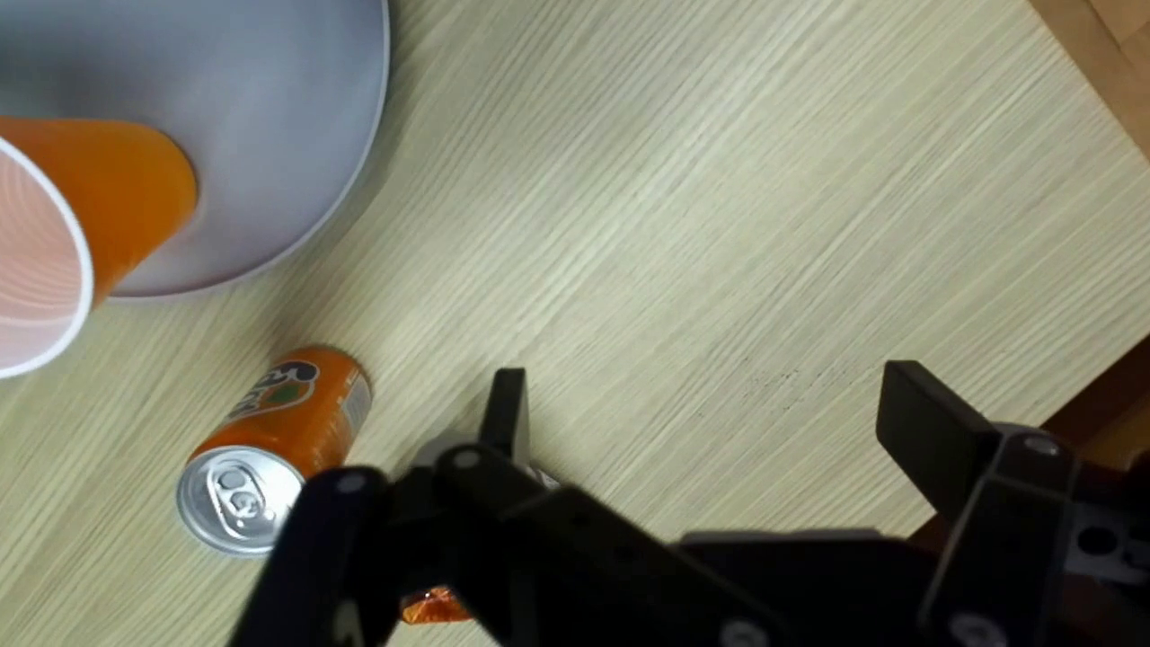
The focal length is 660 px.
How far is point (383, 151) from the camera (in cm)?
32.7
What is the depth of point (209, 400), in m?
0.36
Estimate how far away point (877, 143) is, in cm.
34.6
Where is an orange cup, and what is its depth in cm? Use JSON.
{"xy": [118, 198], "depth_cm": 24.3}
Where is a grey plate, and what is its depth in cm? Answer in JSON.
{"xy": [287, 145], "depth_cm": 32.0}
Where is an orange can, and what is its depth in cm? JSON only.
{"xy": [287, 431], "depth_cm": 27.8}
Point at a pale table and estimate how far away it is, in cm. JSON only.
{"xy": [719, 234], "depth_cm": 35.5}
